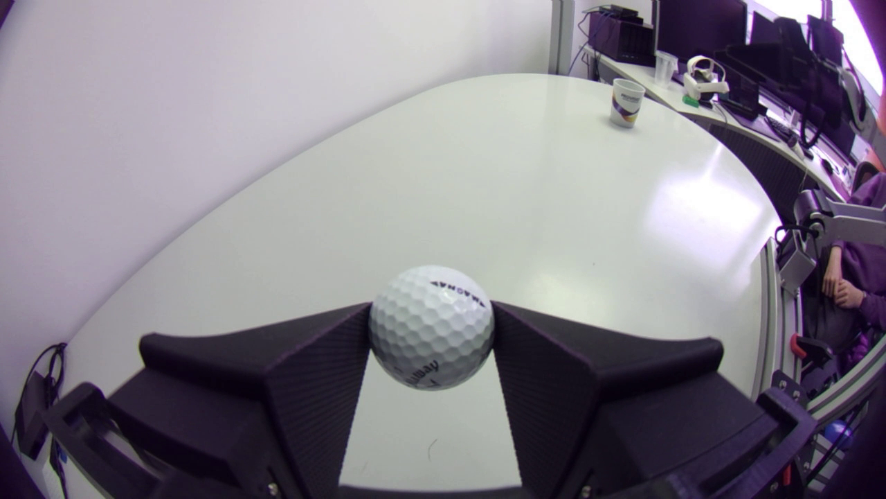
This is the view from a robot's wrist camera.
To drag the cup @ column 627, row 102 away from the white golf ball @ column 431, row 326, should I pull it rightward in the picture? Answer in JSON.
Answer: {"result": "yes"}
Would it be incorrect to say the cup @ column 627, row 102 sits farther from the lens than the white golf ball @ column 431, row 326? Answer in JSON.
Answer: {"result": "no"}
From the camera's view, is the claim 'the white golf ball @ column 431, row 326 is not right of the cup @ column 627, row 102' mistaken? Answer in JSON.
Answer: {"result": "no"}
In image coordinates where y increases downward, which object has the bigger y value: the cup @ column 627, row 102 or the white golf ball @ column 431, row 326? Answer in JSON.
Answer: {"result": "the white golf ball"}
